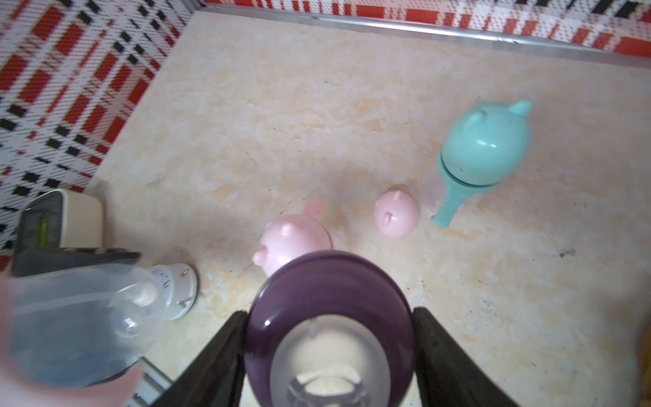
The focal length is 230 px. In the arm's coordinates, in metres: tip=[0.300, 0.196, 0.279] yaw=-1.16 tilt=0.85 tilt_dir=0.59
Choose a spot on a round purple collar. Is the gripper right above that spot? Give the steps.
Round purple collar: at (331, 278)
Spot straight below the gripper: (329, 330)
Offset right in the picture ≈ 0.004 m
Offset up in the picture ≈ 0.018 m
Picture right, in the arm's axes = (cos(yaw), sin(yaw)) = (cos(-1.16), sin(-1.16)) = (0.399, -0.917)
Picture up, in the arm's axes = (-sin(yaw), cos(yaw)) = (0.917, 0.399)
Move = offset right × picture right + offset up × picture up = 0.004 × (0.399, -0.917) + 0.018 × (0.917, 0.399) = (0.018, 0.004) m
Target = tip + move = (0.300, 0.196) + (0.018, 0.004) = (0.318, 0.200) m
Distance to move = √(0.018² + 0.004²) = 0.018 m
Lined up (within 0.02 m)? 0.018 < 0.02, so yes
